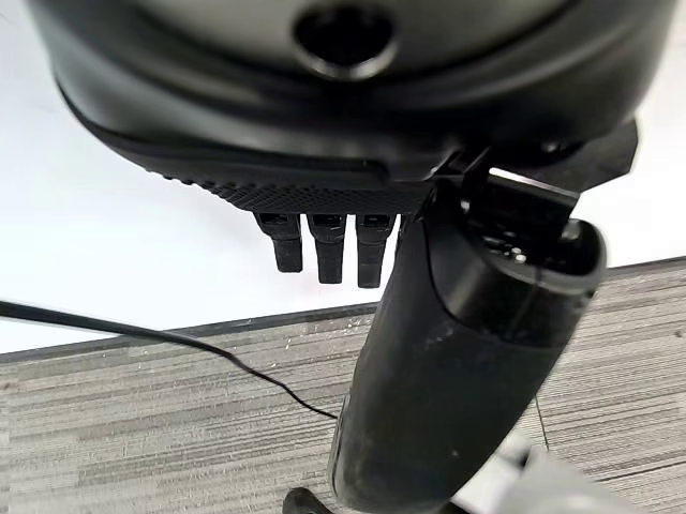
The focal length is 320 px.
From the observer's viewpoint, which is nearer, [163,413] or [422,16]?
[422,16]

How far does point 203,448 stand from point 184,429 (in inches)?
1.86

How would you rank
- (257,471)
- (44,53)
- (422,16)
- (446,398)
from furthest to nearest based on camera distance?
(257,471)
(44,53)
(446,398)
(422,16)

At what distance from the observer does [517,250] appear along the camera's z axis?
0.195ft

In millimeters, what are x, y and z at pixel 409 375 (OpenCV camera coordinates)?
(11, 22, 67)

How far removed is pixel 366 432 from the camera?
82mm

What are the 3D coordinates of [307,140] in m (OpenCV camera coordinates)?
(-0.009, -0.022, 0.055)

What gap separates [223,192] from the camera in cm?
7.4

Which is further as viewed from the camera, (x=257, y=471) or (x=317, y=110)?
(x=257, y=471)

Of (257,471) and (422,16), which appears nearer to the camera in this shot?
(422,16)

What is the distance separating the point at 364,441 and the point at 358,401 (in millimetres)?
11

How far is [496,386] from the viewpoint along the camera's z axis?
0.062 metres

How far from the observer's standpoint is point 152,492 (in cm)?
55.8

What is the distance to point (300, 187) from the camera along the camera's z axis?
70mm

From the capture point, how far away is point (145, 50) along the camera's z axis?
4.5 cm

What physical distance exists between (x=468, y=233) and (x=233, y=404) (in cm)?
64.2

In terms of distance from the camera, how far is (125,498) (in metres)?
0.553

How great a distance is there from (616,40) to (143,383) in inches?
29.39

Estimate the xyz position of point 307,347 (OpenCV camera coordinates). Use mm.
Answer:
(-95, 145, 600)

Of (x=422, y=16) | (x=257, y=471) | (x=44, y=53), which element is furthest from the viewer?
(x=257, y=471)

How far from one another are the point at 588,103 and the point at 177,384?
2.309ft

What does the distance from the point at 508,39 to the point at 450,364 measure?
0.053 meters

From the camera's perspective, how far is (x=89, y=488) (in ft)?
1.833
